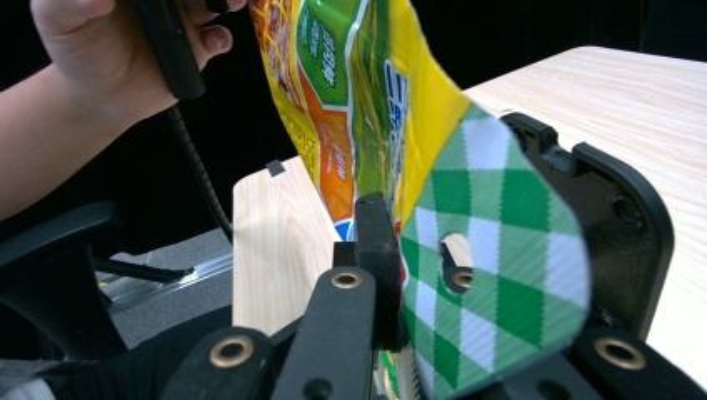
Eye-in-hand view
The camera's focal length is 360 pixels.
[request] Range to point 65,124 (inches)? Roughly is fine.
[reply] 10
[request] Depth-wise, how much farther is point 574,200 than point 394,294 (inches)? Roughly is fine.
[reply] 1
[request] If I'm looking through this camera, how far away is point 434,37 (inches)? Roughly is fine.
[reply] 47
